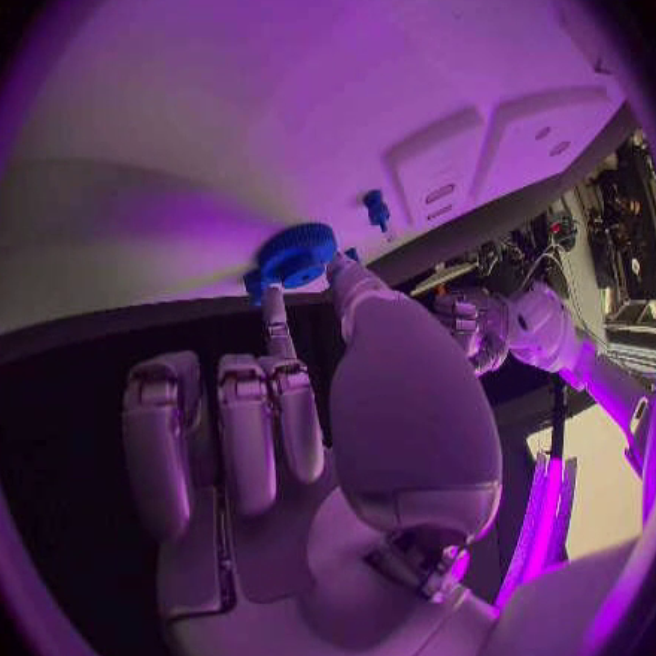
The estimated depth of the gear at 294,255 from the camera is 13 cm.
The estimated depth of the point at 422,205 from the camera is 13 cm.
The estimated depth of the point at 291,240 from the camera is 12 cm.
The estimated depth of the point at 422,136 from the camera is 7 cm.
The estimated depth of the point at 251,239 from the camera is 11 cm.
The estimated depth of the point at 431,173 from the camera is 10 cm.
